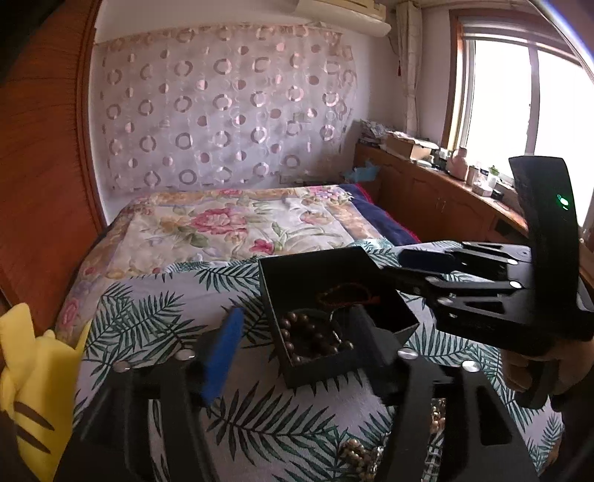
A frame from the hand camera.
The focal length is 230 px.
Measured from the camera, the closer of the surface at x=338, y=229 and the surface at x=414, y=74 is the surface at x=338, y=229.
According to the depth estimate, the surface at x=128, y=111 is 4.0 ft from the camera.
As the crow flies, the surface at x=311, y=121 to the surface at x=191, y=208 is 4.5 ft.
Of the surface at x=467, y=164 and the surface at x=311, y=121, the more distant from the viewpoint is the surface at x=311, y=121.
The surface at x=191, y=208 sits 3.6 ft from the camera.
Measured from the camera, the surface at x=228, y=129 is 5.4 ft away.
